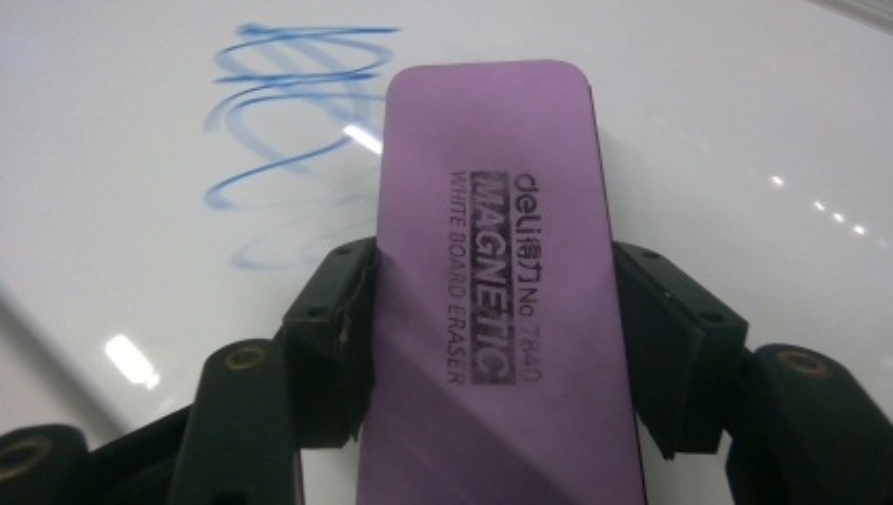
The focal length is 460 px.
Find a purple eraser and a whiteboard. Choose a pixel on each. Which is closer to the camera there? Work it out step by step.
Purple eraser: pixel (500, 426), depth ~ 7.9 cm
Whiteboard: pixel (190, 175), depth ~ 14.1 cm
Compare the depths: 7.9 < 14.1
Answer: purple eraser
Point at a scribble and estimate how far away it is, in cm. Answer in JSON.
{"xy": [310, 68], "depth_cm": 15.4}
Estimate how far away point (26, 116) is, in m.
0.153
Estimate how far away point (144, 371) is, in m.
0.120
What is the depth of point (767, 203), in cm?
12.9
